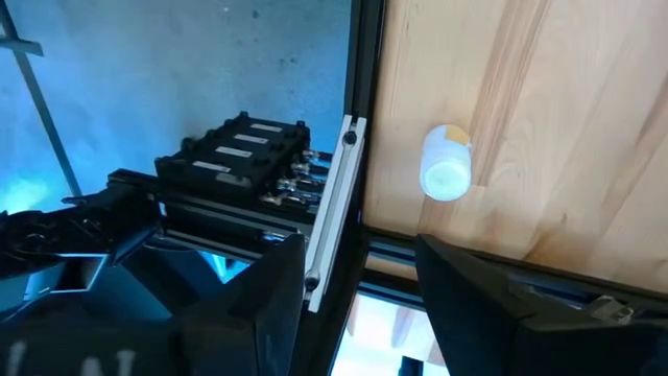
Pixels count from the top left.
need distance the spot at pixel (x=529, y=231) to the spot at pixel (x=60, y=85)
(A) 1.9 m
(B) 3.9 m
A
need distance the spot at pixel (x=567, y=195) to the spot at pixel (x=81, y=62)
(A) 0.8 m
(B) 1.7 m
B
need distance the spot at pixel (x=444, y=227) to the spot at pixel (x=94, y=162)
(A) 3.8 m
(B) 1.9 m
B
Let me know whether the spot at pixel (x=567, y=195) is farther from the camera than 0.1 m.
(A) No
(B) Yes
B
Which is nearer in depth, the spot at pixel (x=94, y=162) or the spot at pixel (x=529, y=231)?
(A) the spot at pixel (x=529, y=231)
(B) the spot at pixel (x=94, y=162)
A
